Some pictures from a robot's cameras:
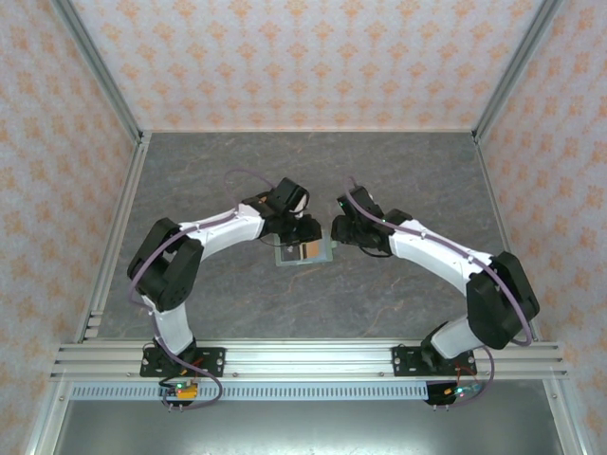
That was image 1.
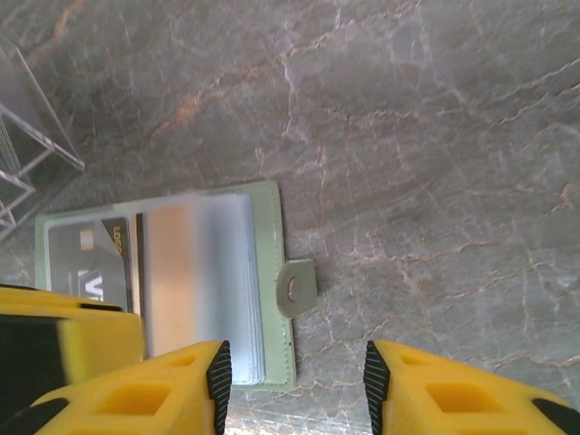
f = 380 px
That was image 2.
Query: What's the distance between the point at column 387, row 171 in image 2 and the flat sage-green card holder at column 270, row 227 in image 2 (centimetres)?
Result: Approximately 6.5 cm
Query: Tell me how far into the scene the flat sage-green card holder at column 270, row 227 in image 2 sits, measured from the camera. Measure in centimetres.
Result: Approximately 19.7 cm
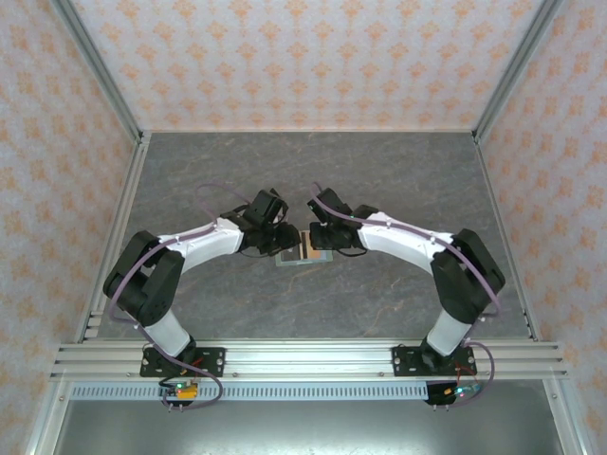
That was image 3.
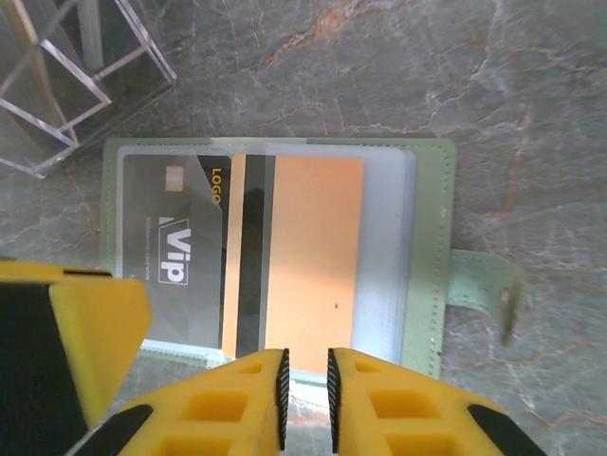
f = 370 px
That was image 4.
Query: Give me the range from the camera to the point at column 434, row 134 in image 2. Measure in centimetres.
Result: Approximately 17.7 cm
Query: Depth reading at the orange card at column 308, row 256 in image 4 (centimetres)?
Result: Approximately 15.1 cm
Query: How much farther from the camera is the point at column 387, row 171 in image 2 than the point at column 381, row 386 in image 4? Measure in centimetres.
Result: 11.3 cm
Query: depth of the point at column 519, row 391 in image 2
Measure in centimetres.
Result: Approximately 6.5 cm
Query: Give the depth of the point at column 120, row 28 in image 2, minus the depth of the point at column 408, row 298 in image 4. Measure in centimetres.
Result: 8.9 cm
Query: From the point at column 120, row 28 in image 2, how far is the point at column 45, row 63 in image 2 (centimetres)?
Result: Approximately 5.9 cm
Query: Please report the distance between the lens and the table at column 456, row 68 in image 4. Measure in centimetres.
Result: Approximately 14.0 cm
